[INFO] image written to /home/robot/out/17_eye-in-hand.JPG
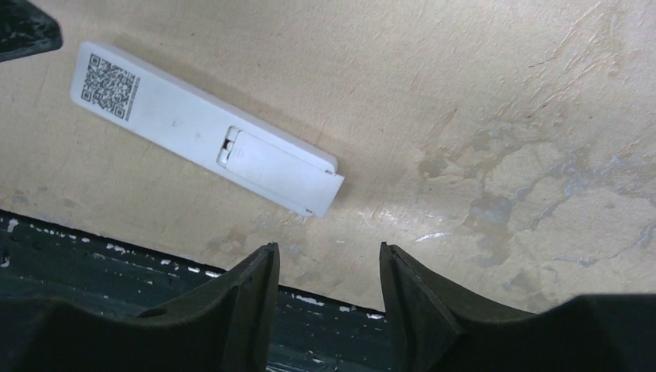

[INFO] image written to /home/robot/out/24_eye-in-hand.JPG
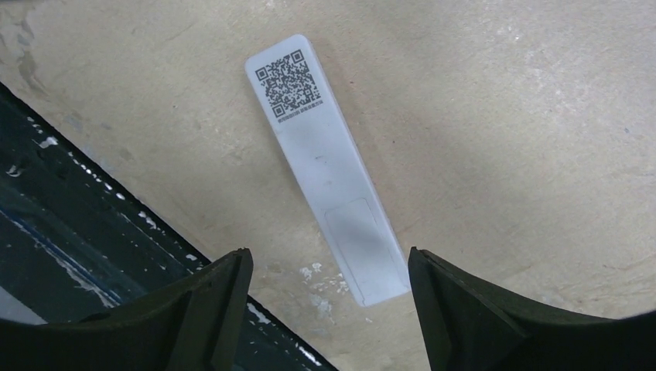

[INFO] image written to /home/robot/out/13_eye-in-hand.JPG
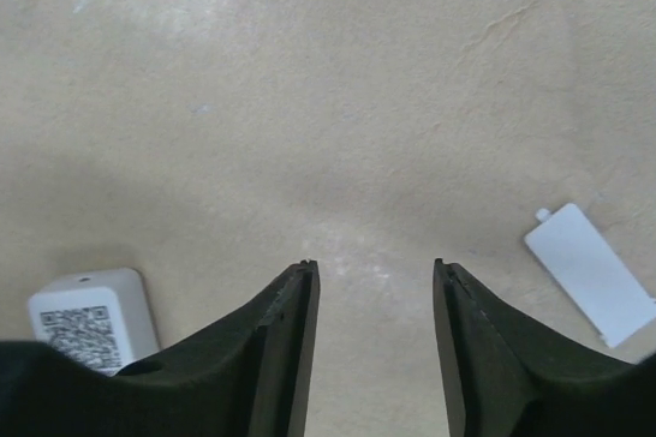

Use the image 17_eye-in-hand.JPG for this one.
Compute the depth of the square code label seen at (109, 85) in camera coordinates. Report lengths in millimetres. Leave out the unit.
176

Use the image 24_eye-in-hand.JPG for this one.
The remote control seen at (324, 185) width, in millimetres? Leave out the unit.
35

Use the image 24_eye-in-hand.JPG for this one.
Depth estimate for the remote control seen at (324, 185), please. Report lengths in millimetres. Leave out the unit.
177

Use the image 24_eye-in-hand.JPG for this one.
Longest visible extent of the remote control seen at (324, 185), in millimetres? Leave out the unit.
148

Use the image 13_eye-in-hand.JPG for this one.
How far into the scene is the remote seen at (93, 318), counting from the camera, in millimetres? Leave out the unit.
190

